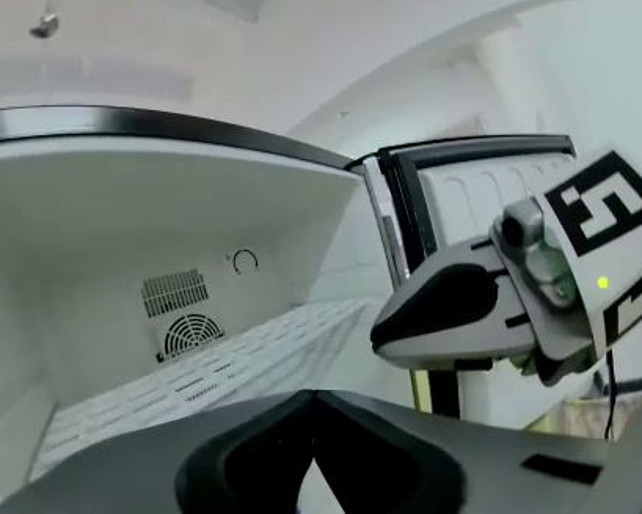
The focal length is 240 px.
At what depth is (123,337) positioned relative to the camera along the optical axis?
0.218 meters

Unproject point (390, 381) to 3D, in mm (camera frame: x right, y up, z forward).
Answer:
(103, -181, 315)

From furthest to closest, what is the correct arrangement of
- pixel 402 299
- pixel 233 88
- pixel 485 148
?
pixel 233 88 > pixel 485 148 > pixel 402 299

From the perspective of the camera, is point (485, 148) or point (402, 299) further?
point (485, 148)

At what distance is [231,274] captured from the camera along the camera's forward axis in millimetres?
354

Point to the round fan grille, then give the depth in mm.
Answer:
(189, 337), 274 mm

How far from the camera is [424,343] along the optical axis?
0.137 m

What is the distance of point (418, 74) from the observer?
1633 millimetres

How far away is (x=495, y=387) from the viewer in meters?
0.244

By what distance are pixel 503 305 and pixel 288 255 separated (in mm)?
312

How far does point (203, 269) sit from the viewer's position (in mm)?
320

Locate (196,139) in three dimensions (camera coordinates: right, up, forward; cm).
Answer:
(-7.5, 7.4, 12.8)

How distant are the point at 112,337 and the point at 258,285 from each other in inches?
8.87

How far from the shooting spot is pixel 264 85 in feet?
5.985

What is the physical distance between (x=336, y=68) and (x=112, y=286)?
6.567 ft

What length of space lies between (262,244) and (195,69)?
3.040 metres

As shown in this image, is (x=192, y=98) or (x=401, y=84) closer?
(x=401, y=84)

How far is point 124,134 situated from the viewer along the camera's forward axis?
0.311ft
